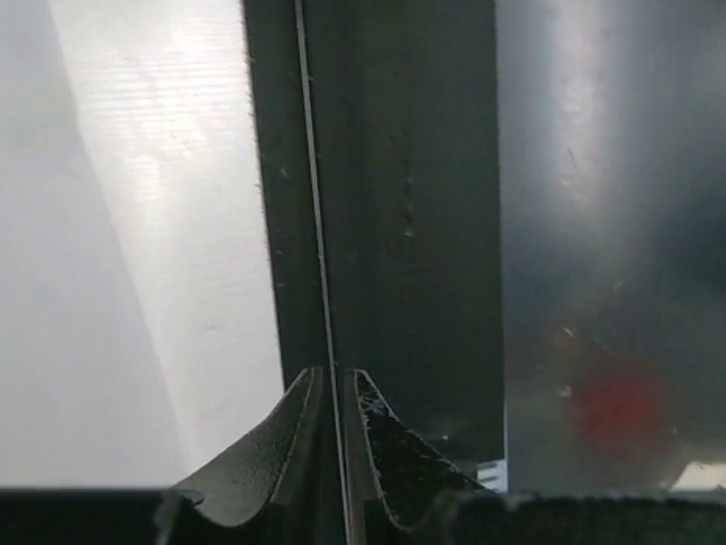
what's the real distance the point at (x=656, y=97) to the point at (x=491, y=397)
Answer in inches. 9.8 inches
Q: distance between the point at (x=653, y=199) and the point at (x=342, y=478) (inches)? 12.2 inches
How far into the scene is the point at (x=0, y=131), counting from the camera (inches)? 13.8 inches
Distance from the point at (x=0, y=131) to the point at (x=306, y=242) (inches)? 7.6 inches
